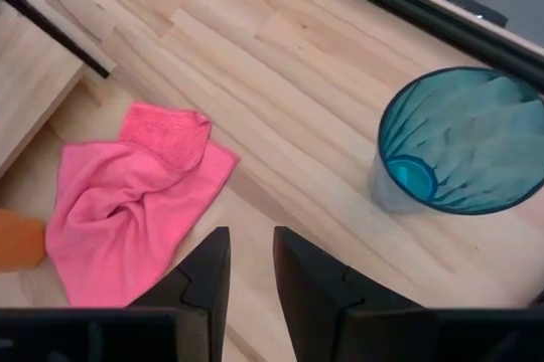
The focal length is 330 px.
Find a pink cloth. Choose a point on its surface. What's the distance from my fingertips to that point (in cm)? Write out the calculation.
Where the fingertips would meet: pixel (256, 239), depth ≈ 10.9 cm
Pink cloth: pixel (141, 182), depth ≈ 39.9 cm
Ahead = object depth - fingertip depth = 39.9 - 10.9 = 29.0 cm
Right of the fingertips ≈ -11.3 cm
Down from the fingertips ≈ -2.0 cm
Total distance = √(ahead² + right² + down²) = √(29.0² + (-11.3)² + (-2.0)²) = 31.2 cm
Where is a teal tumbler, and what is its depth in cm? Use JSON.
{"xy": [461, 165], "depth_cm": 27.5}
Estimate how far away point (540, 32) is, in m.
0.744
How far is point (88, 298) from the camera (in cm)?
40.6
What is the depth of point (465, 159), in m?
0.266
